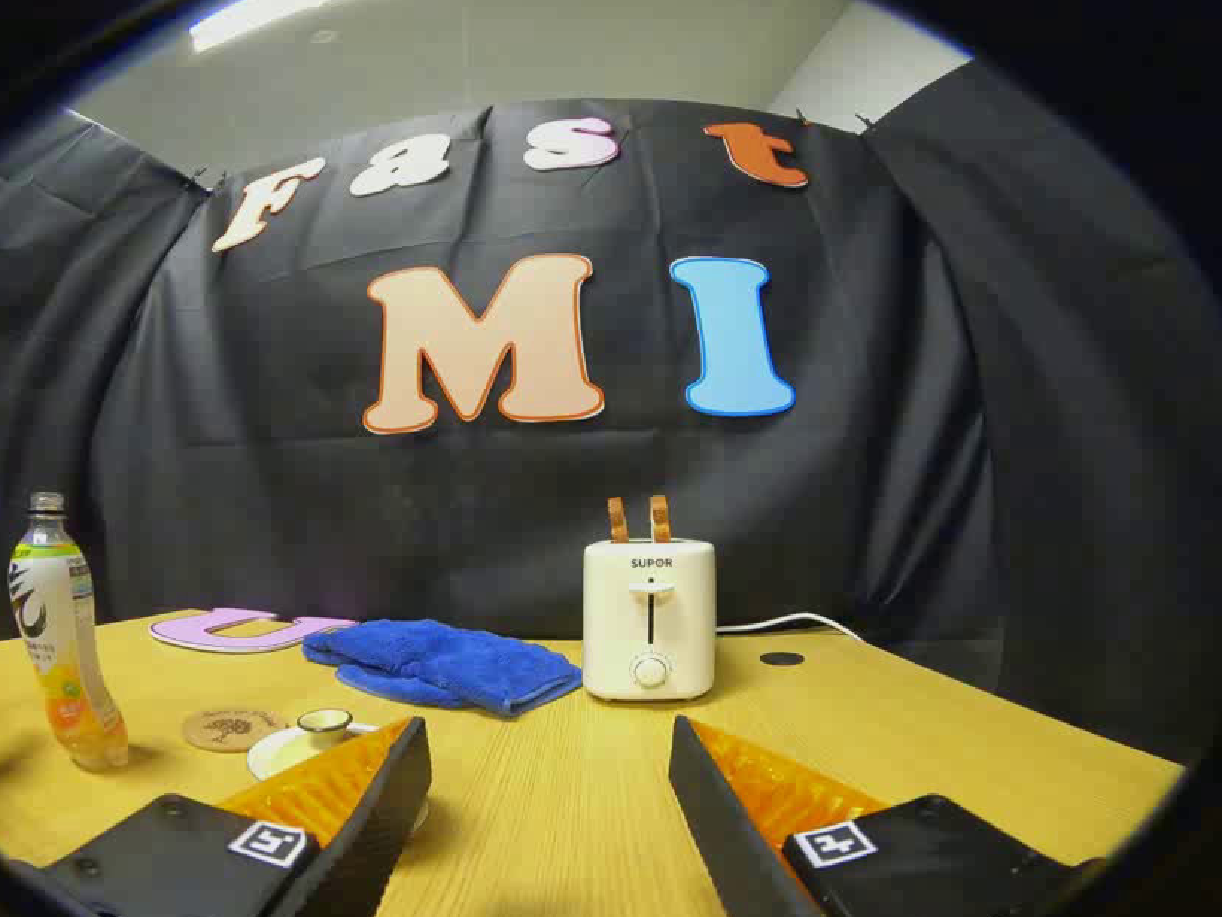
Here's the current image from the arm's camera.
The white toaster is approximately 12.4 centimetres in width.
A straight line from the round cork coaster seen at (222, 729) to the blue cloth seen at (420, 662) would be 23.9 centimetres long.
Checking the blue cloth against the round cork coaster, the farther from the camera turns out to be the blue cloth.
